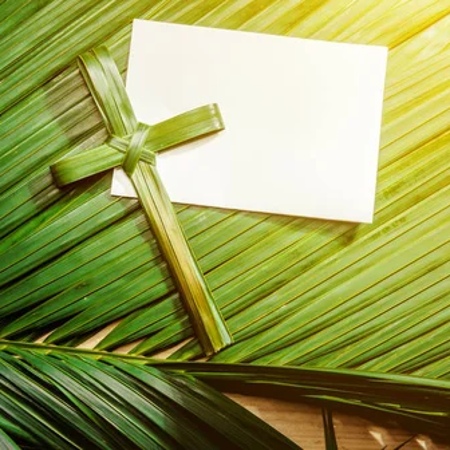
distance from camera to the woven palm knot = 42.2 cm
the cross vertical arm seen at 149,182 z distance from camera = 42.5 cm
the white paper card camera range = 43.3 cm
